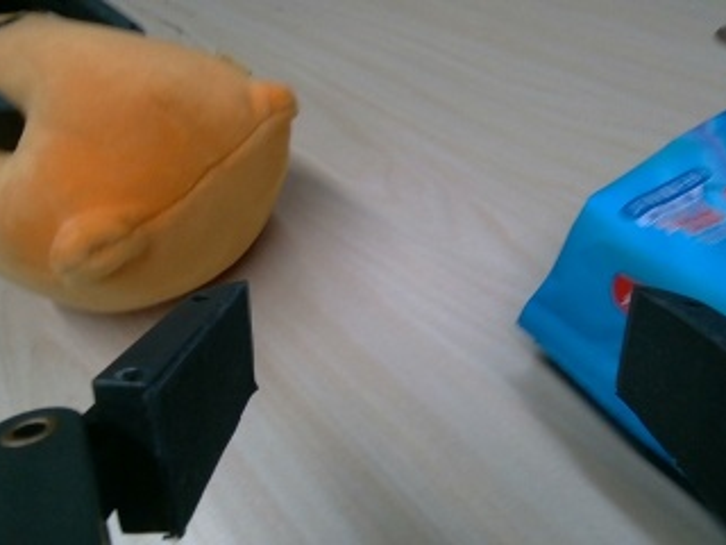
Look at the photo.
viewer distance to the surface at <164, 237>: 17.8cm
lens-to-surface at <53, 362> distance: 20.1cm
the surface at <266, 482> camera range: 15.8cm
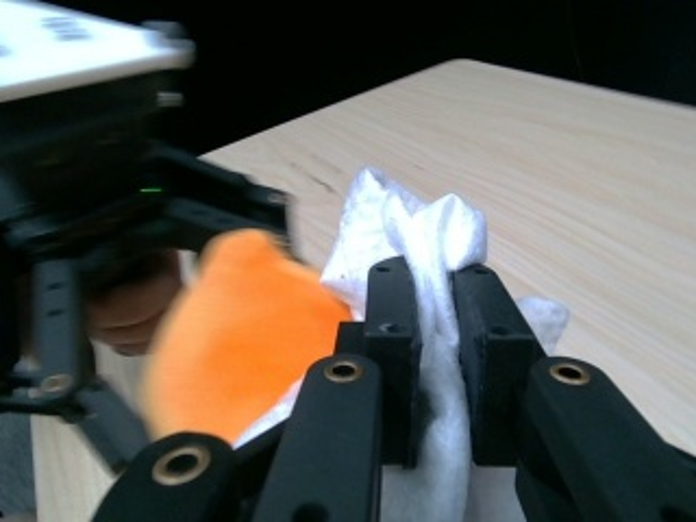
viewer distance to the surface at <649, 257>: 29.3cm
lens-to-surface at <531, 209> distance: 35.8cm
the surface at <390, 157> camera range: 47.1cm
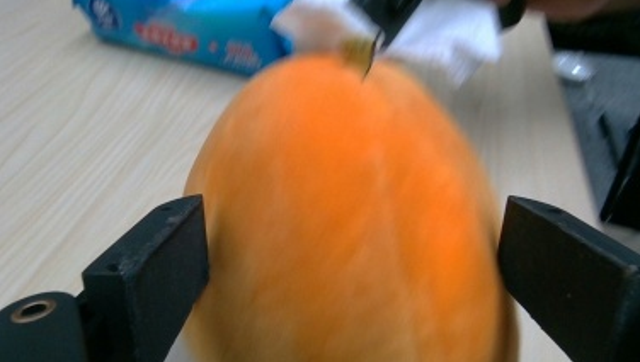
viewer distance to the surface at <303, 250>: 8.1cm
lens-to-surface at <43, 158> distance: 24.2cm
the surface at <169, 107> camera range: 27.7cm
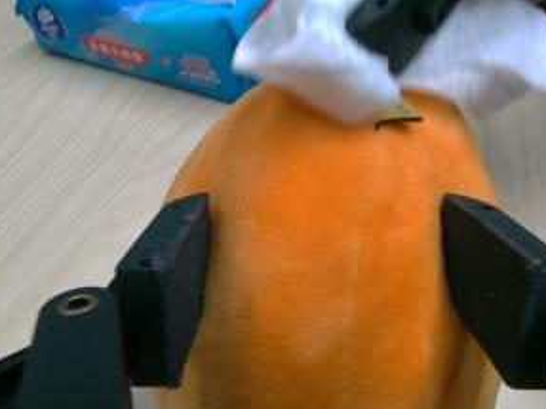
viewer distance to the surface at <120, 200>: 23.5cm
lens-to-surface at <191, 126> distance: 27.6cm
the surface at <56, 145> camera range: 26.8cm
